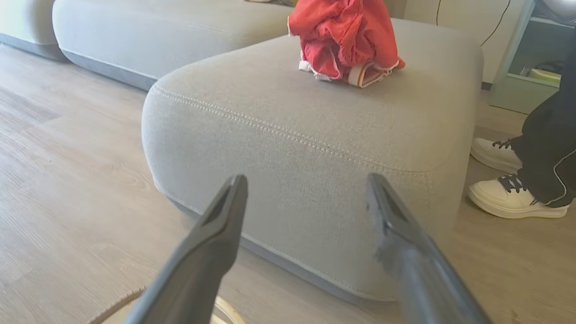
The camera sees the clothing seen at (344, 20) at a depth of 44.7 cm.
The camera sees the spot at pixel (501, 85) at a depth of 133.6 cm.
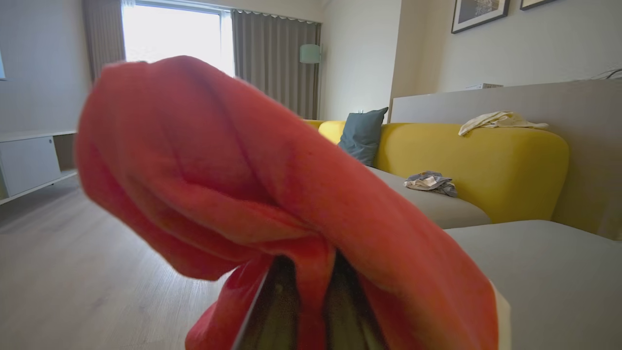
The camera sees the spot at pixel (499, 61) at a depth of 143.5 cm.
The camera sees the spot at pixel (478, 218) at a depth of 85.0 cm.
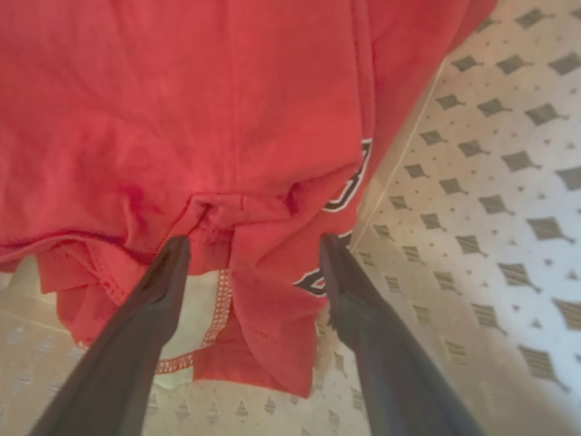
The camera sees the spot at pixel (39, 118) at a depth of 10.7 cm.
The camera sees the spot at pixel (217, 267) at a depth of 12.9 cm.
